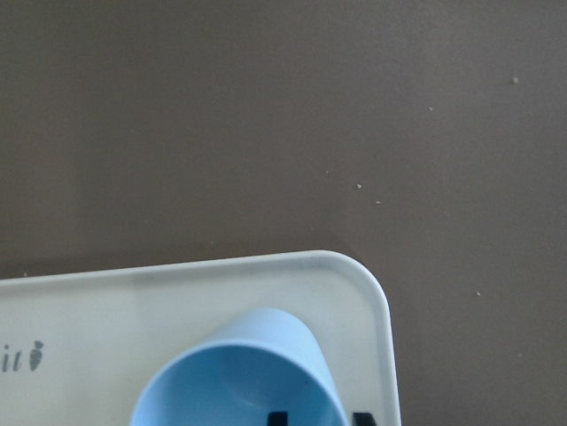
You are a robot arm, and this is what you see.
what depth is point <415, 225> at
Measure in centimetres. 21.5 centimetres
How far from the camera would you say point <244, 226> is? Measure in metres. 0.222 metres
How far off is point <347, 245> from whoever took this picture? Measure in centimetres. 21.8 centimetres
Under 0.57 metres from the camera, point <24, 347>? yes
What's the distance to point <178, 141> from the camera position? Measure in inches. 8.9 inches
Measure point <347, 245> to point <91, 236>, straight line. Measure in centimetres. 14.2 centimetres
